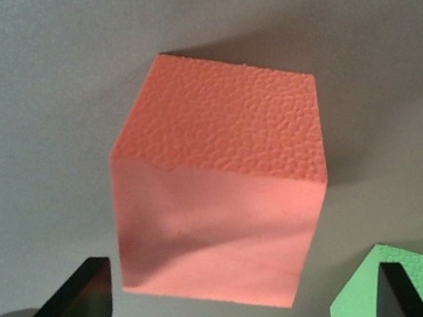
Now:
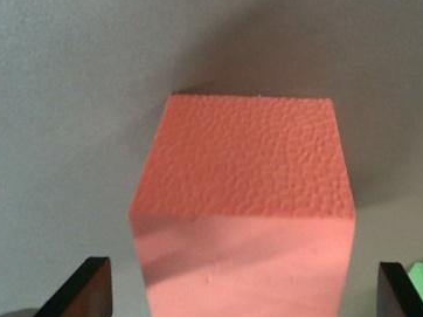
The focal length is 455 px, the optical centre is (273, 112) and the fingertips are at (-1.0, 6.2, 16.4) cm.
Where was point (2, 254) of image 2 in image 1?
out of view
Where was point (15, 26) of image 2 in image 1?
out of view
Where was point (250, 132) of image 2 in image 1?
[233, 97]
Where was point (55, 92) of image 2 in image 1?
[42, 40]
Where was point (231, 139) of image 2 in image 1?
[215, 101]
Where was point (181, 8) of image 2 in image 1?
out of view
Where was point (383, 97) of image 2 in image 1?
[363, 79]
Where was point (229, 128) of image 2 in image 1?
[213, 90]
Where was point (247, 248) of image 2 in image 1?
[221, 203]
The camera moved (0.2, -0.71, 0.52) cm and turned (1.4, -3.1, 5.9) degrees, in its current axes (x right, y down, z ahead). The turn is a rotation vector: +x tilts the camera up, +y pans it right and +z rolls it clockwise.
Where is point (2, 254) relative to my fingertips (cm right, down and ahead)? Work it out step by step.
In image 1: out of view, so can't triangulate
Estimated depth ~ 21.4 cm
Right of the camera ~ -12.9 cm
Down from the camera ~ 6.8 cm
From the fingertips = (right, down, depth) - fingertips = (-12.9, 6.8, 21.4) - (-1.0, 6.2, 16.4) = (-11.9, 0.6, 5.0) cm
Would closing now pinch that exact spot? no
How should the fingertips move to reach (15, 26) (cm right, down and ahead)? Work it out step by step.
In image 1: out of view, so can't triangulate
Estimated depth ~ 15.1 cm
Right of the camera = (x - centre x) * depth / focal length = (15 - 273) * 15.1 / 455 = -8.6 cm
Down from the camera = (y - centre y) * depth / focal length = (26 - 112) * 15.1 / 455 = -2.9 cm
From the fingertips = (right, down, depth) - fingertips = (-8.6, -2.9, 15.1) - (-1.0, 6.2, 16.4) = (-7.6, -9.1, -1.3) cm
Would closing now pinch that exact spot? no
